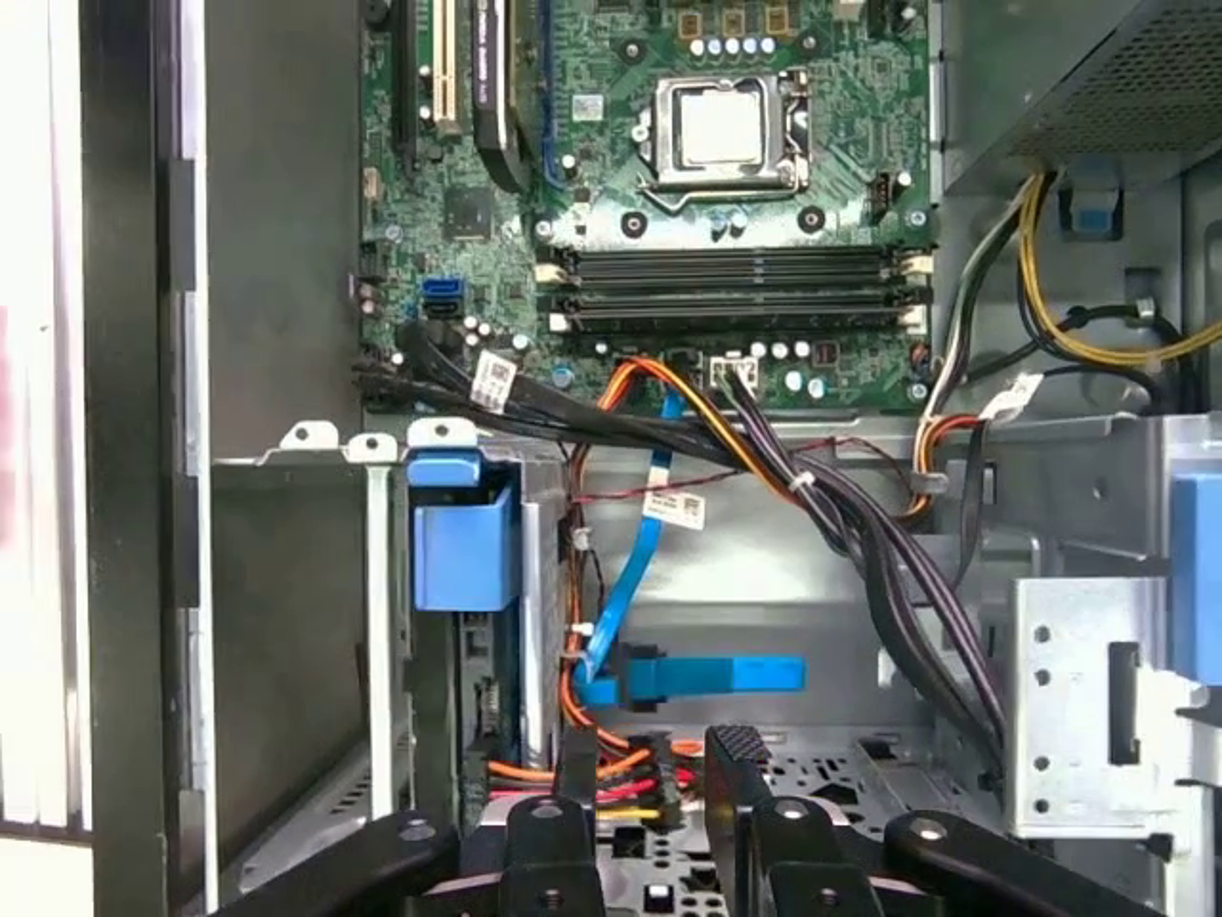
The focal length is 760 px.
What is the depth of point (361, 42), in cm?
33.5
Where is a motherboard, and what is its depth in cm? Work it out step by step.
Position in the image: (684, 182)
Edges: (363, 197), (930, 206)
Span in pixels = sqrt((930 - 363)^2 + (206 - 197)^2) = 567 px
True span: about 24.3 cm
Distance = focal length * true span / span in pixels = 760 * 24.3 / 567 = 32.6 cm
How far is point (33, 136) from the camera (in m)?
0.364
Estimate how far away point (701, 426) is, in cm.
28.3
